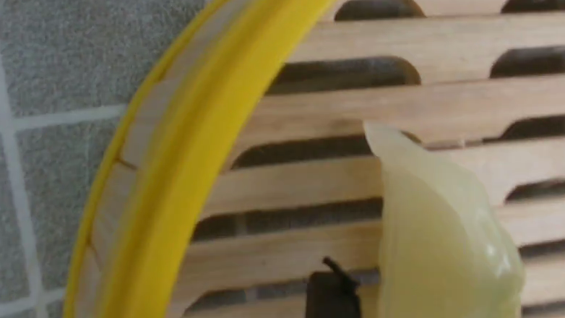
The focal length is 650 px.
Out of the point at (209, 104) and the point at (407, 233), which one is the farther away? That's the point at (407, 233).
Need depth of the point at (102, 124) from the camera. Looks like 13.5 cm.
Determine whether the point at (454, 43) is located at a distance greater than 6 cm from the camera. Yes
